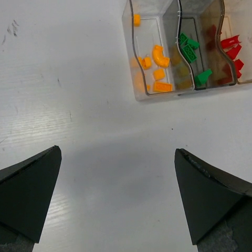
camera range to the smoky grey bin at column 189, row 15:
15.5 in
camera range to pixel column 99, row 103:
13.5 in
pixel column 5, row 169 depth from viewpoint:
3.9 in
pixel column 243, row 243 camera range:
2.7 in
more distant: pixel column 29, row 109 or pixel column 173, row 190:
Pixel column 173, row 190
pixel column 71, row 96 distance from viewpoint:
13.1 in
